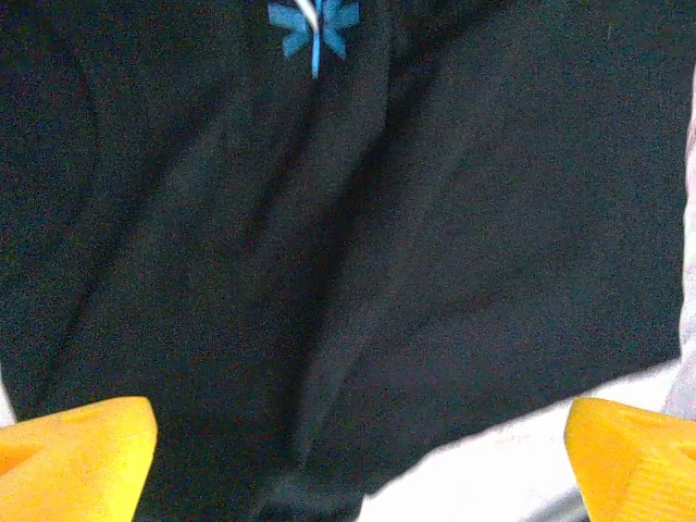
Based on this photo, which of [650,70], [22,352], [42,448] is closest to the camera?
[42,448]

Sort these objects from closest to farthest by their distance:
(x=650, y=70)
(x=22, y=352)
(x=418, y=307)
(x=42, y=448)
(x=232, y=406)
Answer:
(x=42, y=448), (x=22, y=352), (x=232, y=406), (x=418, y=307), (x=650, y=70)

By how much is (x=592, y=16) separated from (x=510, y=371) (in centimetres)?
29.6

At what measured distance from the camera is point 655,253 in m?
0.426

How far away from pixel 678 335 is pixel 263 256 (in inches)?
18.76

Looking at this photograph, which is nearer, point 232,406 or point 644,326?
point 232,406

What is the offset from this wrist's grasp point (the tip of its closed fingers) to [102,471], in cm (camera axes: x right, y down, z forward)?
(-4.7, 0.3, -1.7)

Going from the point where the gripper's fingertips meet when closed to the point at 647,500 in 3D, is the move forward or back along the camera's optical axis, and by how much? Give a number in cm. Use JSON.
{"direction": "back", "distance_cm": 2.5}

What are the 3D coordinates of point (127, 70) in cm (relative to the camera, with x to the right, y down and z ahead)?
(-10.6, -9.0, 19.7)

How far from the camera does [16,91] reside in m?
0.180

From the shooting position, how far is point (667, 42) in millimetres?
395

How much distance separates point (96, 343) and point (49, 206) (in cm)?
6.7

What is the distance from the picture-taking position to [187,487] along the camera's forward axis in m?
0.226

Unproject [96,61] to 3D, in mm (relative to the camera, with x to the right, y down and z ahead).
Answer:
(-116, -91, 191)

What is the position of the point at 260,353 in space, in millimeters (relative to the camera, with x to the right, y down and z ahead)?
(-51, 51, 237)

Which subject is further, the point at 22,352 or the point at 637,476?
the point at 22,352

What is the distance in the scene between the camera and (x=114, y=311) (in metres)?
0.205

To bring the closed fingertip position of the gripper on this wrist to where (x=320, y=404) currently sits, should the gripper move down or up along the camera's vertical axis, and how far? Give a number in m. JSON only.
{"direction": "down", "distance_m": 0.050}

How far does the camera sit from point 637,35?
37.4 cm

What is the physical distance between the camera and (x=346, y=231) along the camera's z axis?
0.247 meters

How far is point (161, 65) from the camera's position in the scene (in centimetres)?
20.4

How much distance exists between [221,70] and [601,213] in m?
0.336

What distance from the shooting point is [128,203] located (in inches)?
8.00

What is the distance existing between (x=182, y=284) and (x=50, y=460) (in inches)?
6.25

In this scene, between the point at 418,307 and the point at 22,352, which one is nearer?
the point at 22,352

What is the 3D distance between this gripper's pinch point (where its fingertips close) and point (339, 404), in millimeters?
182

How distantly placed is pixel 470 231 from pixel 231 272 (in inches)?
6.64
